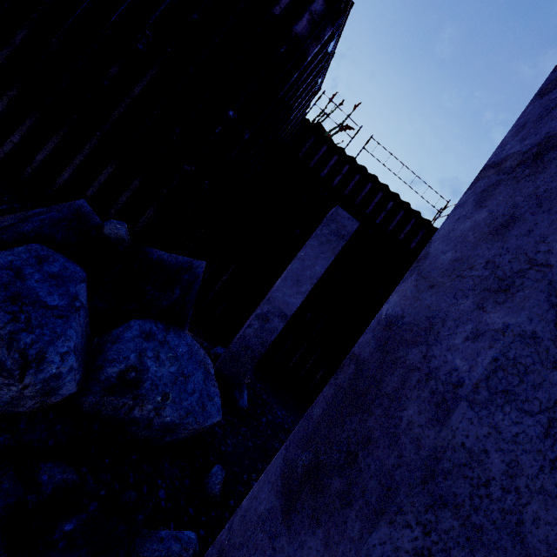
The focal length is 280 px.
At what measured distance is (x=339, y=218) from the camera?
575cm

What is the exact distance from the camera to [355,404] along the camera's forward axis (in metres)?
0.96

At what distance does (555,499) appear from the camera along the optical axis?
2.16 feet

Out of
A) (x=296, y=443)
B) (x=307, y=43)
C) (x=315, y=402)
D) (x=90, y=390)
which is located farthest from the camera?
(x=307, y=43)

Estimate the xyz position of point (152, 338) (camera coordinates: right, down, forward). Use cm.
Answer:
(-133, 63, 294)

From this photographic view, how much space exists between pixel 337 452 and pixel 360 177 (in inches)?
394

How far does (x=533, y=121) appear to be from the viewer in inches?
46.0

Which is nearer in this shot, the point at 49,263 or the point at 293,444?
the point at 293,444

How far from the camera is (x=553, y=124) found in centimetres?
103

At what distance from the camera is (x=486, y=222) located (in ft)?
3.27

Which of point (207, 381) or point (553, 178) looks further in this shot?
point (207, 381)

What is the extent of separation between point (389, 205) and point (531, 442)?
10067 millimetres

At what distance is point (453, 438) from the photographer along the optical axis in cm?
63

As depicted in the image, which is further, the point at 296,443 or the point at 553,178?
the point at 296,443

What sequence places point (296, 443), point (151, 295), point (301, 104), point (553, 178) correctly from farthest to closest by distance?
point (301, 104) → point (151, 295) → point (296, 443) → point (553, 178)

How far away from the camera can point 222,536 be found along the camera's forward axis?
114 centimetres

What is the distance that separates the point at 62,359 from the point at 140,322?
2.79ft

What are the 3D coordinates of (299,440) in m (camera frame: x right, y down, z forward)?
(0.08, 0.65, 1.11)

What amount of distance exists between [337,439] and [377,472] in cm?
23

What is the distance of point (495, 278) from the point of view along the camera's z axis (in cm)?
79

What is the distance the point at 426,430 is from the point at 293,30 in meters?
6.87

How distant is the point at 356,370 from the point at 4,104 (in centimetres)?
703

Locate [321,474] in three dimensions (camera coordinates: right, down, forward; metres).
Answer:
(0.13, 0.61, 0.87)
